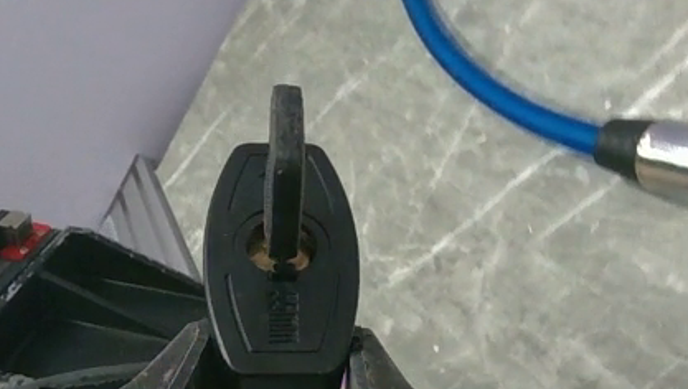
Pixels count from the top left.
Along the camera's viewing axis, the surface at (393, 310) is 350 mm out.
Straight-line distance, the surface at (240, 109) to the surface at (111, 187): 189 mm.
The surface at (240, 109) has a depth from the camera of 533 mm.
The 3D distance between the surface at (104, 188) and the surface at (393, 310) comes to 391 mm.
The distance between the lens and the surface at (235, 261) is 126 mm.
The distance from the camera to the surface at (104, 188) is 649 mm.
